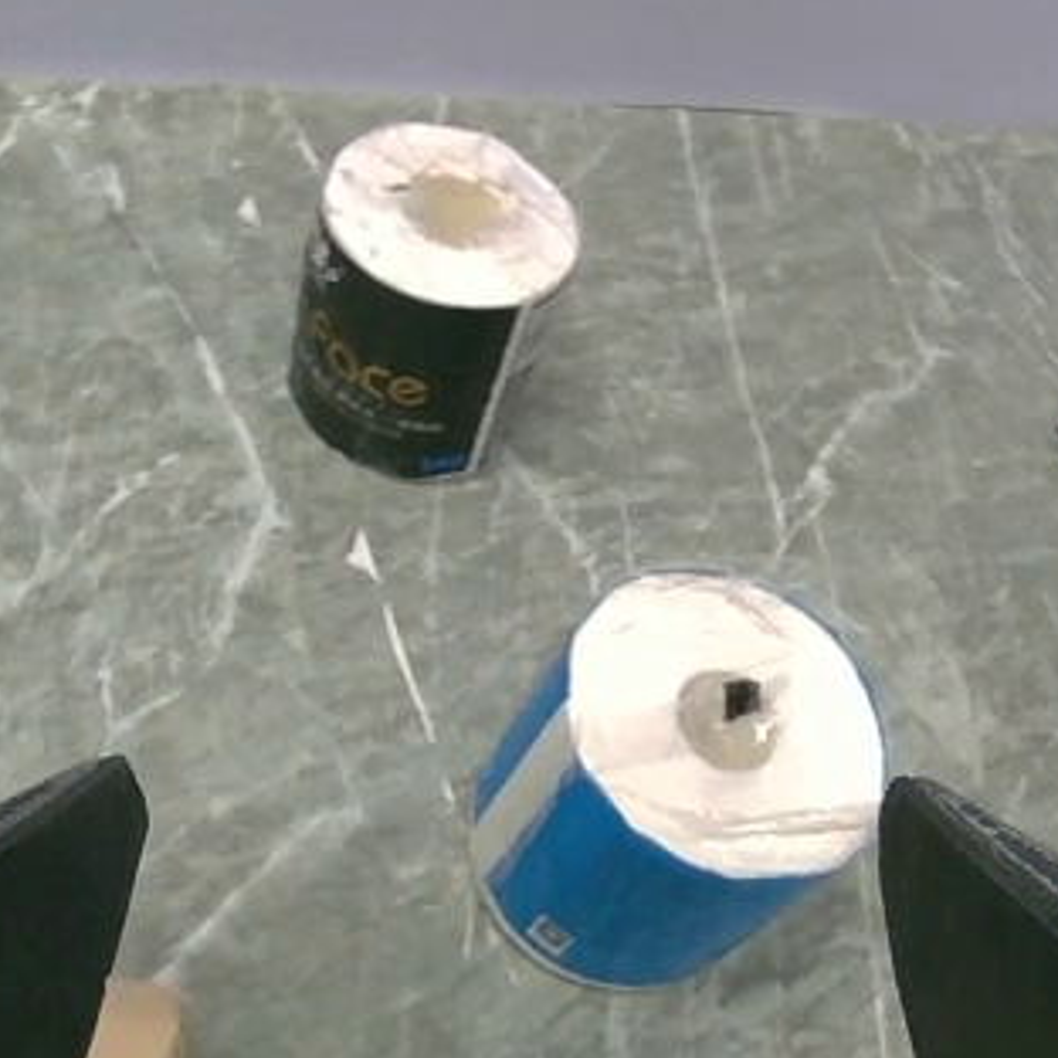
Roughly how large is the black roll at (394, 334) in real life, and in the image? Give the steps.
Physical size ~ 13.8 cm
Edge pixels: (339, 450), (491, 135)
Size in pixels = sqrt((491 - 339)**2 + (450 - 135)**2) = 350 px
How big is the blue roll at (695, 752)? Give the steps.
Physical size ~ 14.8 cm
Edge pixels: (488, 907), (842, 644)
Size in pixels = sqrt((842 - 488)**2 + (907 - 644)**2) = 441 px
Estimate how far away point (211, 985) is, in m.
0.42
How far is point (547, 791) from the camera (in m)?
0.40
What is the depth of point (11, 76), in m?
0.61
